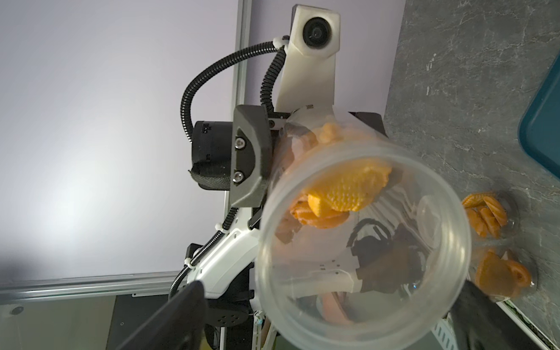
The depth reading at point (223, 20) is 63.2 centimeters.
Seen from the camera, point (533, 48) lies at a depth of 31.3 centimeters.
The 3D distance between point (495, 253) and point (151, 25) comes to 74.5 centimeters.
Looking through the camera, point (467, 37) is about 42.2 centimeters away.
